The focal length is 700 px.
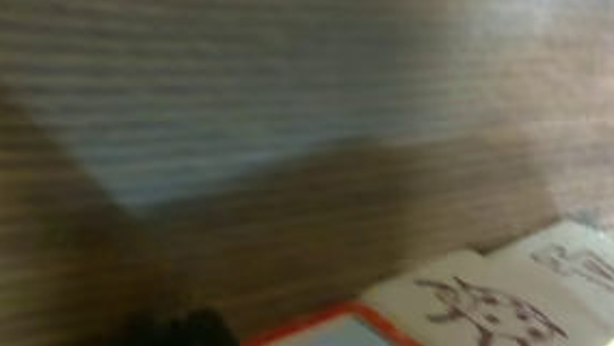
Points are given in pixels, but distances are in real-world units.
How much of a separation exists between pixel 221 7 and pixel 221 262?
1.48 inches

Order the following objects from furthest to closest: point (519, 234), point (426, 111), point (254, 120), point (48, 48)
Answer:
point (519, 234) → point (426, 111) → point (254, 120) → point (48, 48)

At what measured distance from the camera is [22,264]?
8.2cm

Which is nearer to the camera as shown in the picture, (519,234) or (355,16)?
(355,16)

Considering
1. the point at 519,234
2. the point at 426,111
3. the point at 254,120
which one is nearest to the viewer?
the point at 254,120

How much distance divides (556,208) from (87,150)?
111 mm

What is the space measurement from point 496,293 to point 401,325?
2.2cm

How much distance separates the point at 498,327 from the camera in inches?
4.83

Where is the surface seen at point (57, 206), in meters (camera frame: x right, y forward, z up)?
(-0.030, 0.082, -0.004)

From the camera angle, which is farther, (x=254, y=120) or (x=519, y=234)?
(x=519, y=234)

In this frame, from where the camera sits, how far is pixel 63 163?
0.08m

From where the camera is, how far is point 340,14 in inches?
3.96

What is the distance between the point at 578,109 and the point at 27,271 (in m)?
0.12

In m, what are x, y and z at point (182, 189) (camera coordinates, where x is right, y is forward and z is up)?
(-0.017, 0.094, -0.002)

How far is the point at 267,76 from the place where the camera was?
0.315ft

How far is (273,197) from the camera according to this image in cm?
10.5

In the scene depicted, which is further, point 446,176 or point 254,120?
point 446,176

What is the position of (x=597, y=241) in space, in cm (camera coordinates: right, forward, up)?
(5.7, 15.6, -1.3)

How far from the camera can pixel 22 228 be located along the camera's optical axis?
0.08 meters

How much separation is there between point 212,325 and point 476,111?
66 millimetres

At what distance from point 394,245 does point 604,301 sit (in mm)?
37

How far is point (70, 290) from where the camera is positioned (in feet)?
0.29

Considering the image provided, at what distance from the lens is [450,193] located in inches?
5.28
